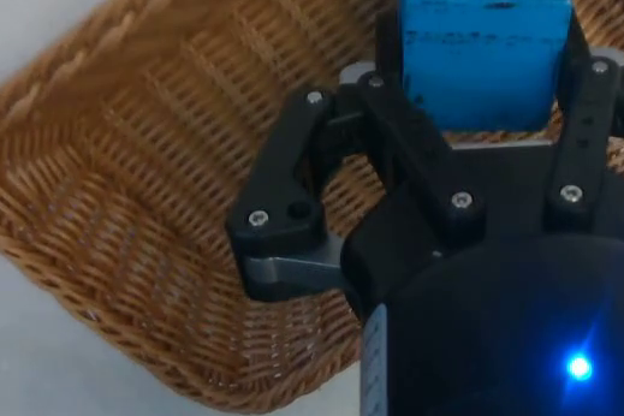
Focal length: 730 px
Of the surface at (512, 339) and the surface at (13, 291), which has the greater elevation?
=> the surface at (512, 339)
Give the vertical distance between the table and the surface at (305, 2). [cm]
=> 1.5 centimetres
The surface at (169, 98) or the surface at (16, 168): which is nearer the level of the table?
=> the surface at (169, 98)
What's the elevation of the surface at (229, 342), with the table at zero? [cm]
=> 4.3 centimetres
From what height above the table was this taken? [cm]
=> 31.0 centimetres
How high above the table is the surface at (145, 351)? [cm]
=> 6.6 centimetres
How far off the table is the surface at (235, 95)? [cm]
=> 1.7 centimetres
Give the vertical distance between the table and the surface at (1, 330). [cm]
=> 0.0 centimetres
